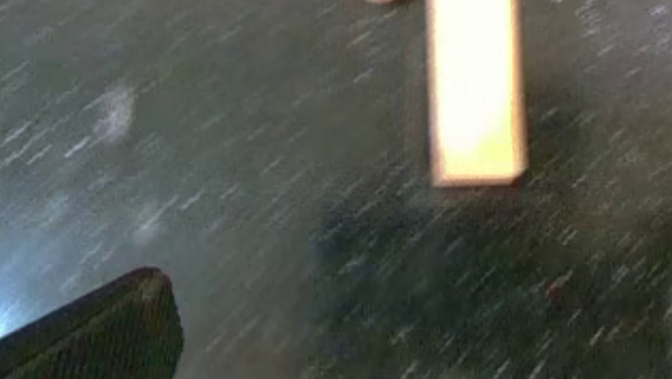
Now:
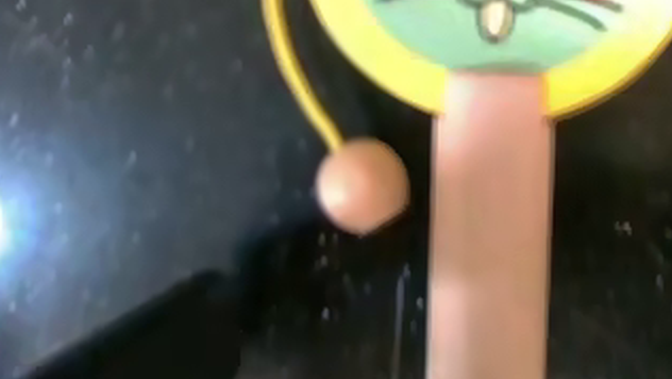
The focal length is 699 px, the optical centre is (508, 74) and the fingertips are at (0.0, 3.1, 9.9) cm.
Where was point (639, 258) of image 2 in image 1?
[573, 17]
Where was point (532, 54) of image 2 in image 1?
out of view
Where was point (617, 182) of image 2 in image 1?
out of view
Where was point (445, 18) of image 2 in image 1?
out of view
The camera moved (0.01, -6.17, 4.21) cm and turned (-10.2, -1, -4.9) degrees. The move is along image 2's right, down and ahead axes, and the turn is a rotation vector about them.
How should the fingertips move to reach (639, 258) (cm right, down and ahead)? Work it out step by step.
In image 1: (573, 17)
Lens distortion: small
Corrected for the turn = (573, 17) rotated by (10.2, 1, 4.9) degrees = (598, -105)
Disparity in y = -105 - 258 = -363 px
Pixels from centre = -105 - 74 = -179 px
Depth = (focal length × move down - pixels from centre × move ahead) / disparity = (699 × (-6.17) - (-179) × 4.21) / (-363) = (-4312.83 - (-753.59)) / (-363) = -3559.24 / (-363) = 9.8 cm
Right of the camera = (x - centre x) × depth / focal length = (639 - 508) × 9.8 / 699 = 1.8 cm
Down from the camera = (y - centre y) × depth / focal length = (258 - 74) × 9.8 / 699 = 2.6 cm
From the fingertips = (right, down, depth) - fingertips = (1.8, 2.6, 9.8) - (0.0, 3.1, 9.9) = (1.8, -0.5, -0.1) cm
Between the fingers? yes
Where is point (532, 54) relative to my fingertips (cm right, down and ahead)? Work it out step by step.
In image 1: out of view, so can't triangulate
Estimated depth ≈ 8.1 cm
Right of the camera = (x - centre x) × depth / focal length = (532 - 508) × 8.1 / 699 = 0.3 cm
Down from the camera = (y - centre y) × depth / focal length = (54 - 74) × 8.1 / 699 = -0.2 cm
From the fingertips = (right, down, depth) - fingertips = (0.3, -0.2, 8.1) - (0.0, 3.1, 9.9) = (0.3, -3.3, -1.8) cm
Between the fingers? no
